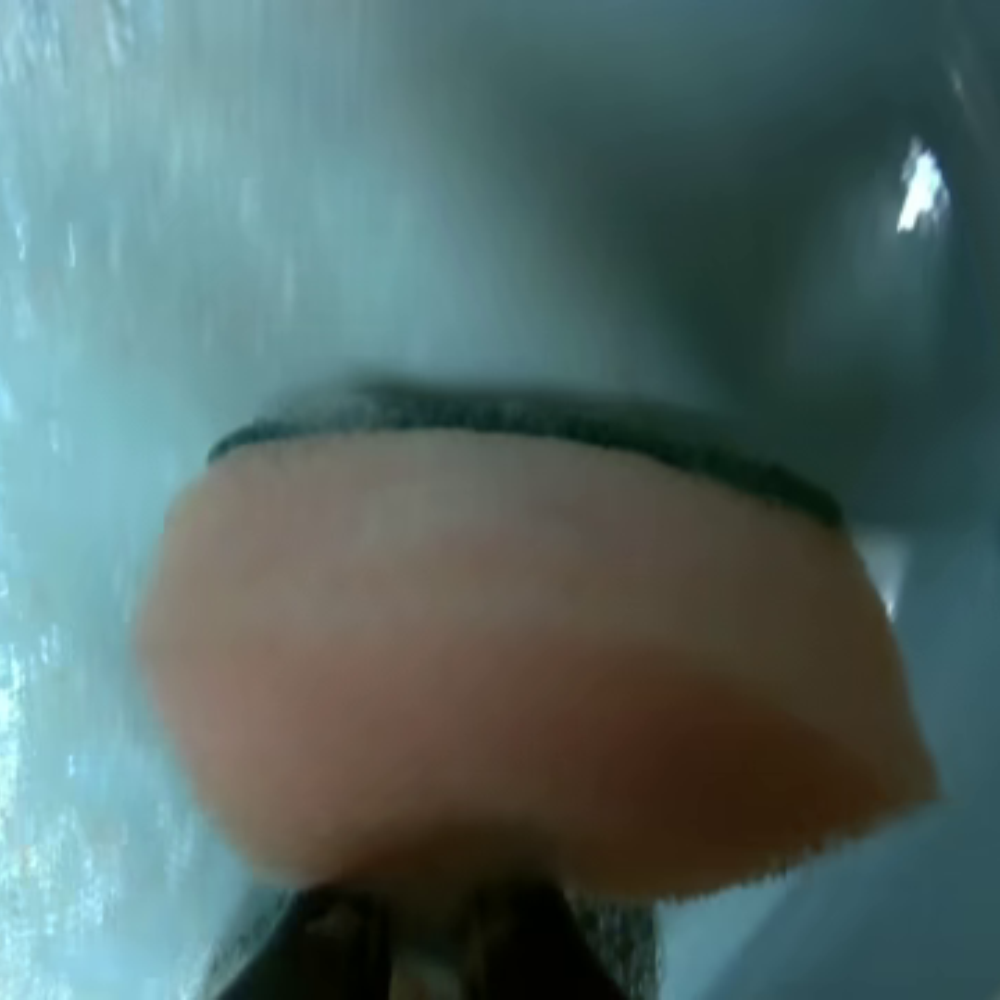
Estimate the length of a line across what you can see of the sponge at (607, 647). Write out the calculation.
Physical size ≈ 8.2 cm
Edges: (137, 626), (897, 661)
Size in the image = √((897 - 137)² + (661 - 626)²) = 761 px
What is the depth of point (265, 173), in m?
0.074
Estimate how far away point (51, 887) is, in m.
0.095
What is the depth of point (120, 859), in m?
0.095
